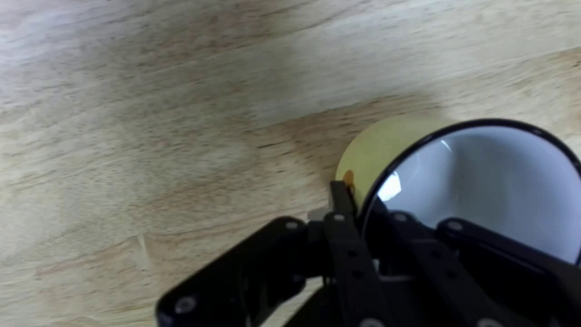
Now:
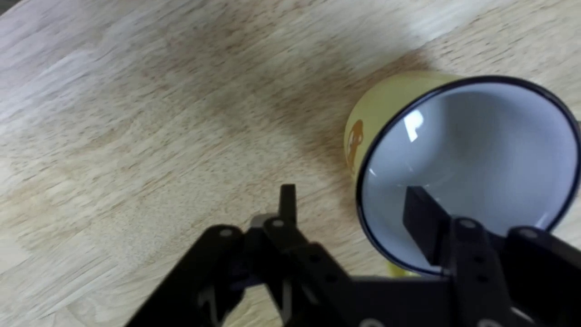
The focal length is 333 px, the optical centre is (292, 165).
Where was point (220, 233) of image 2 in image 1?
on the gripper
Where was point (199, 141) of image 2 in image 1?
[90, 146]
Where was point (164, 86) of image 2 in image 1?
[69, 84]
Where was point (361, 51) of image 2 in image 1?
[267, 101]
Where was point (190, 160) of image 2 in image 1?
[77, 164]
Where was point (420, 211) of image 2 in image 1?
on the gripper
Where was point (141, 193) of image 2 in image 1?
[17, 185]
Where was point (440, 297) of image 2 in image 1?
on the gripper
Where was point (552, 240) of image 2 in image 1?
on the gripper
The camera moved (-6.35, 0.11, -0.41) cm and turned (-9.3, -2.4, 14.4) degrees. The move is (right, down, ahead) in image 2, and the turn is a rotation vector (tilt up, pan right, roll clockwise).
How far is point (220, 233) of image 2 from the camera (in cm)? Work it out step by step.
Match in image 1: it moves with the camera, so can't triangulate
Depth ≈ 11.5 cm
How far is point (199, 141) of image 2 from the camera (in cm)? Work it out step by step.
Match in image 1: (90, 146)
Lens distortion: small
Corrected for the turn = (90, 146) rotated by (9.3, 2.4, -14.4) degrees = (102, 142)
Shift in x = 102 − 199 = -97 px
Pixels from centre = 102 − 292 = -190 px
Depth = (focal length × move right − pixels from centre × move ahead) / shift = (333 × (-6.35) − (-190) × (-0.41)) / (-97) = (-2114.55 − 77.9) / (-97) = -2192.45 / (-97) = 22.6 cm
